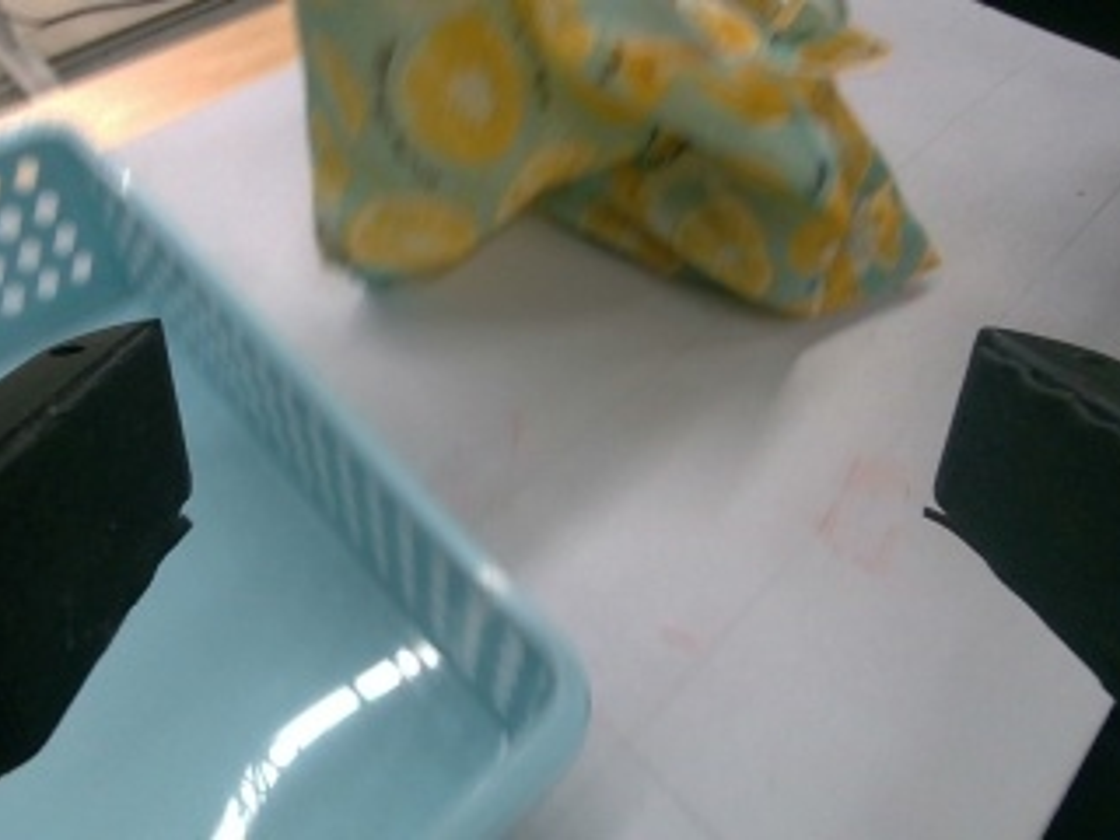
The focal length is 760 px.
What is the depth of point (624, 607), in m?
0.276
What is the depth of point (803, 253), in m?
0.330
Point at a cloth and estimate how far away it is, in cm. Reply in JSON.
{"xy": [614, 145], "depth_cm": 31.7}
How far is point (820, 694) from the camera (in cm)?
26.1
